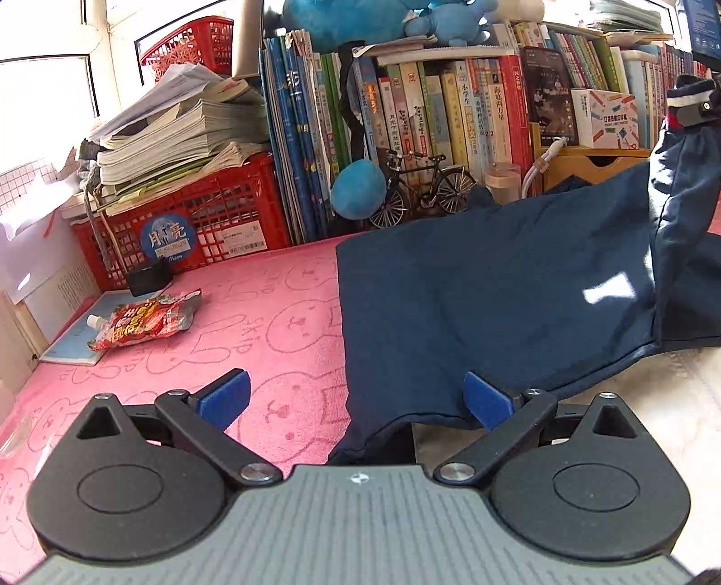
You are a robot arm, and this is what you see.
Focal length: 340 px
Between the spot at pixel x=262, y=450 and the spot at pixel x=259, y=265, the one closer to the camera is the spot at pixel x=262, y=450.
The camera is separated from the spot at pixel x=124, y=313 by 33.9 centimeters.
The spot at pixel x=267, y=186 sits 40.6 centimeters from the camera.
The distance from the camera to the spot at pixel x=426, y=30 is 36.6 centimeters.
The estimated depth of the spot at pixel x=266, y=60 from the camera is 33.9 centimeters.
